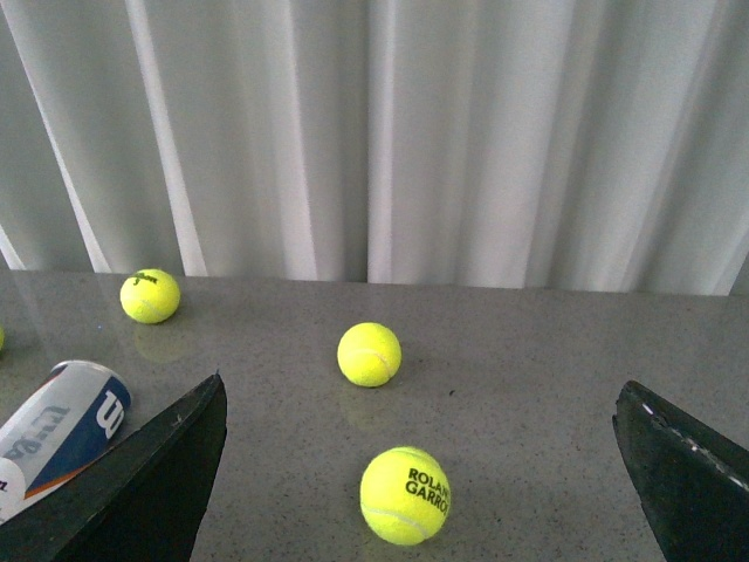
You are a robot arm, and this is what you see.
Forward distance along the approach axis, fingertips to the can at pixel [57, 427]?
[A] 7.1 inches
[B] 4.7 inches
A

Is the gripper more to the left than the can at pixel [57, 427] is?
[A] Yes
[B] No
B

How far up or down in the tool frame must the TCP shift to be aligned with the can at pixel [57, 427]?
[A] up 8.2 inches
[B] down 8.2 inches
B

